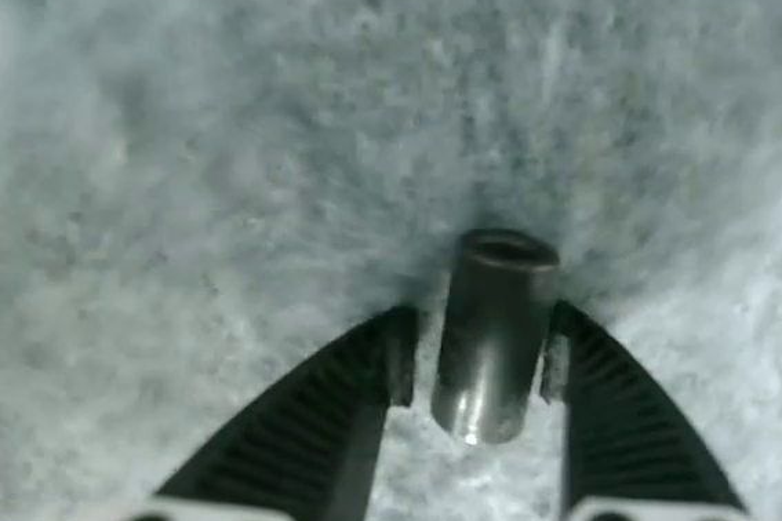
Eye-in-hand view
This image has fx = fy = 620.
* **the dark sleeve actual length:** 3.6 cm.
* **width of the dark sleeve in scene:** 1.7 cm.
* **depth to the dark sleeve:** 9.8 cm.
